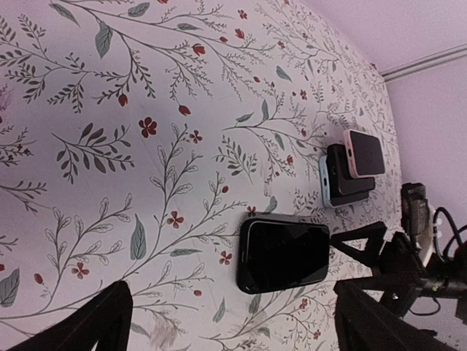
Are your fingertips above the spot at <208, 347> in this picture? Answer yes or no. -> Yes
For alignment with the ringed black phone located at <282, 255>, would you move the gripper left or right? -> right
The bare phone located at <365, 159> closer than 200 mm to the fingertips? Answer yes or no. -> No
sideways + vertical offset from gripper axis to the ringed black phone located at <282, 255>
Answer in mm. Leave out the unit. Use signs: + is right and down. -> 54, 102
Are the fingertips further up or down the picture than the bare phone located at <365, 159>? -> Down
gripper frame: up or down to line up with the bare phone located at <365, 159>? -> down
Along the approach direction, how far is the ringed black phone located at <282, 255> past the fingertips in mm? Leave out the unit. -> 128
